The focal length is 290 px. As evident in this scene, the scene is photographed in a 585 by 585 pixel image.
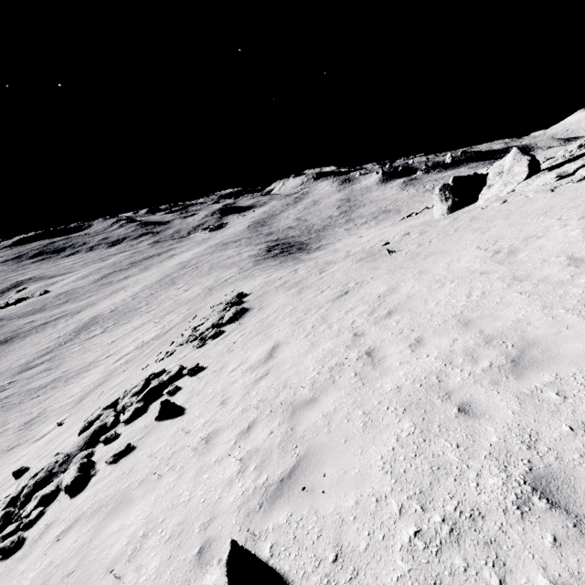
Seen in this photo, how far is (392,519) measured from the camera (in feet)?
10.8

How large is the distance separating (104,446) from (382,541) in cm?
990

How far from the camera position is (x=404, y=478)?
3689mm

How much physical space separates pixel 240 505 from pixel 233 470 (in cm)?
89

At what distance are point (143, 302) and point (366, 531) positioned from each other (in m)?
43.3

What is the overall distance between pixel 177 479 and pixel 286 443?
250 cm

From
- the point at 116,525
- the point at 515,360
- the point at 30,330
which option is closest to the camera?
the point at 515,360

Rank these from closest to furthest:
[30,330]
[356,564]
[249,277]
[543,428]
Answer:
[356,564] < [543,428] < [249,277] < [30,330]

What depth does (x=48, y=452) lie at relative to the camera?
44.3ft

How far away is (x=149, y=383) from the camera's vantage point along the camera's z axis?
1307 cm

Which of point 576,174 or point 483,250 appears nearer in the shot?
point 483,250

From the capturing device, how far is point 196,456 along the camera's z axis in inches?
249

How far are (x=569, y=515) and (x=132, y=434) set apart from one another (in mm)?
10216

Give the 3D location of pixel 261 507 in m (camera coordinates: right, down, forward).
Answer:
(-0.45, 3.14, 4.27)

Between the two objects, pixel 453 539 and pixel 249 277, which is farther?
pixel 249 277

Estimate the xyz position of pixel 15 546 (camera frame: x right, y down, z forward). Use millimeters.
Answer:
(-6309, 5769, 6652)

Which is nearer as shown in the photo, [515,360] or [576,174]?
[515,360]

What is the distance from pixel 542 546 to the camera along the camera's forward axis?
257cm

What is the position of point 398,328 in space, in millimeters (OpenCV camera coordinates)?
(2775, 941, 7621)

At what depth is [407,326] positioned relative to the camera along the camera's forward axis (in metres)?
7.52

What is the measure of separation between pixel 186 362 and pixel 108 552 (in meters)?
9.14

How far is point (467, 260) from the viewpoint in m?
10.2

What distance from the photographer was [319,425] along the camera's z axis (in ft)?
17.5
